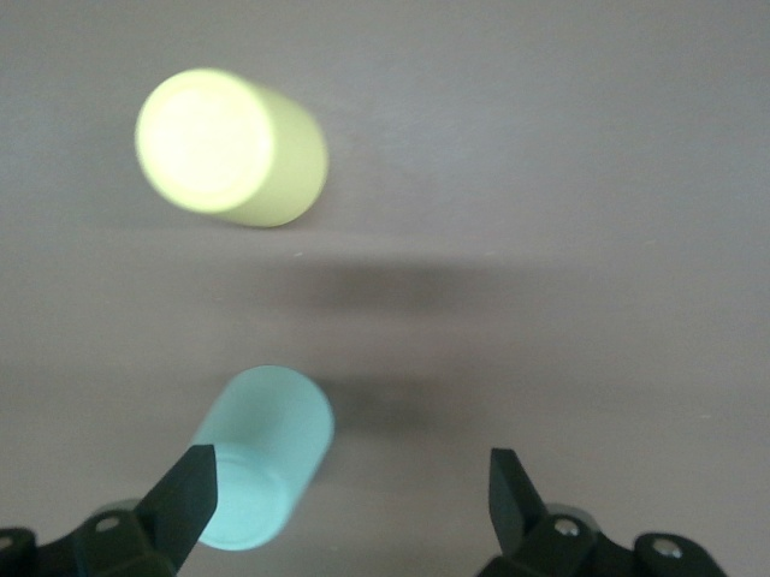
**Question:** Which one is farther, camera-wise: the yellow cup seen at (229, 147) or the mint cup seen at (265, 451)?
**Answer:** the mint cup

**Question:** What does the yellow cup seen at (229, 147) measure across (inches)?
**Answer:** 2.2 inches

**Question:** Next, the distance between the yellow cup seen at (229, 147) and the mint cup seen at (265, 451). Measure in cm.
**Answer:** 13.7 centimeters

